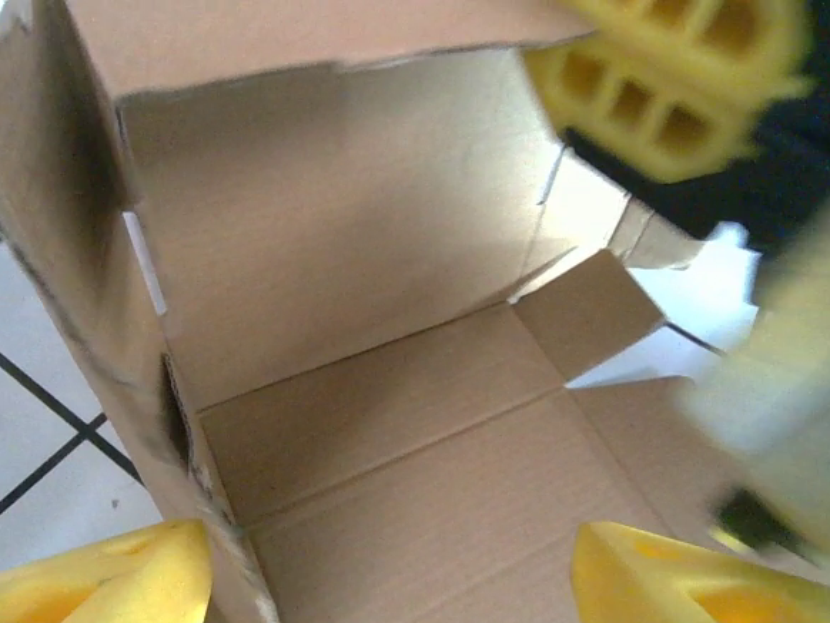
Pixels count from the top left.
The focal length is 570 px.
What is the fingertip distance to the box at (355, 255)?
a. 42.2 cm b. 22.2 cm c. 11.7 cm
c
